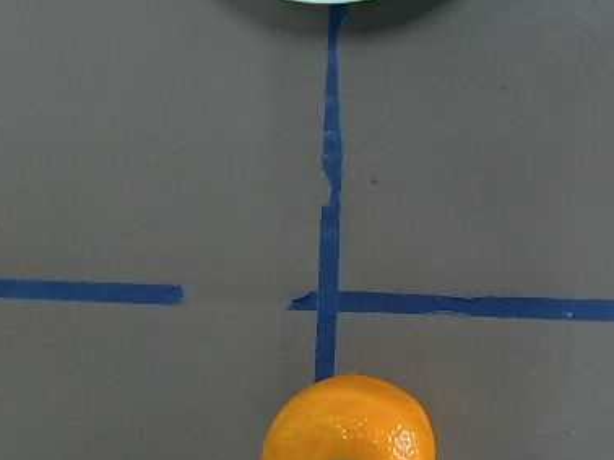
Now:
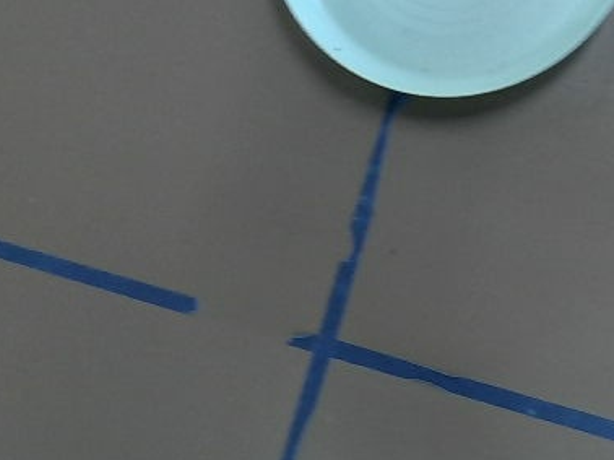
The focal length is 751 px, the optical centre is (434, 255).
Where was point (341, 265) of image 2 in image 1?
[324, 210]
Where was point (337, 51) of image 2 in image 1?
out of view
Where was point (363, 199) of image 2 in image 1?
[329, 135]
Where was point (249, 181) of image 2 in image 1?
[206, 149]
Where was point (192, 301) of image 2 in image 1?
[179, 290]
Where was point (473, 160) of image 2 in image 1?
[435, 61]
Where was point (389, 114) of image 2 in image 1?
[332, 38]
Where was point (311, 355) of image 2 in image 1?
[315, 314]
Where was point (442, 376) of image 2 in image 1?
[461, 301]
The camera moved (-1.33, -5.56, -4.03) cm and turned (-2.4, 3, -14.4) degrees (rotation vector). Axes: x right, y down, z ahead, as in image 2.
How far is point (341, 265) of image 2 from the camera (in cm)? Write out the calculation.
Same point in image 1: (324, 210)
Lens distortion: small
With the camera's turn undone = (324, 210) rotated by (2.4, -3, 14.4) degrees = (302, 147)
Shift in y = 147 - 265 = -118 px
Pixels from centre = 147 - 255 = -108 px
Depth = (focal length * move down - pixels from centre * move ahead) / shift = (751 * (-5.56) - (-108) * (-4.03)) / (-118) = (-4175.56 - 435.24) / (-118) = -4610.8 / (-118) = 39.1 cm
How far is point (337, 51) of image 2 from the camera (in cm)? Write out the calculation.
Same point in image 1: out of view, so can't triangulate
Depth by eye ≈ 38.3 cm
